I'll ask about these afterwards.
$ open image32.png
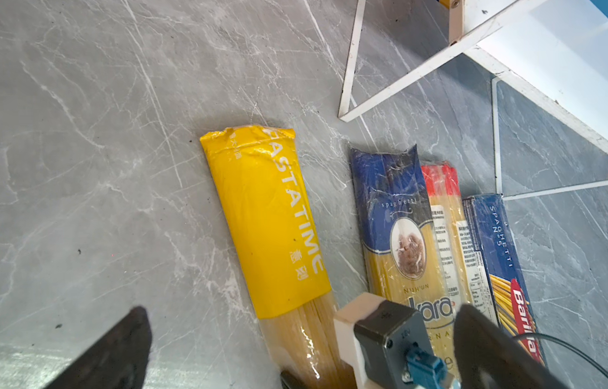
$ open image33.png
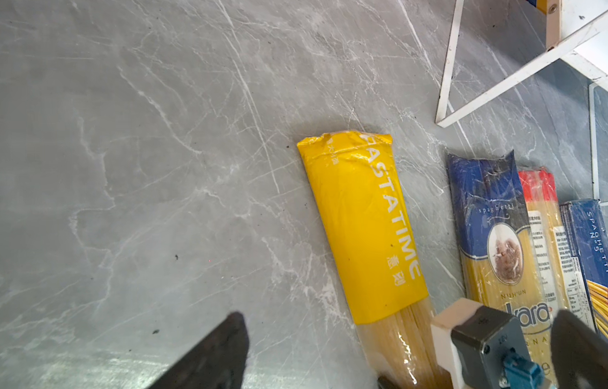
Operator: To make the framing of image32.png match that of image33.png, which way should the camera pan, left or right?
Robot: left
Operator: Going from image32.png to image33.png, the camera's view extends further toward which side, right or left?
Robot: left
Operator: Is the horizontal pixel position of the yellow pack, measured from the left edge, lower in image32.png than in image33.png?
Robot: yes
